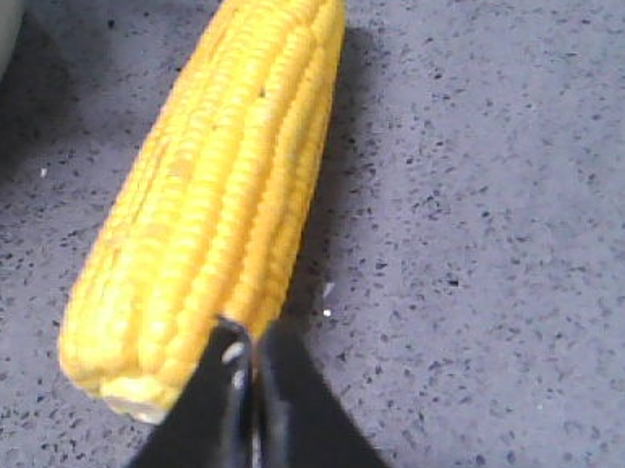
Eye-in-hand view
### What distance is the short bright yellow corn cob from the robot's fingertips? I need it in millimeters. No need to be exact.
roughly 85 mm

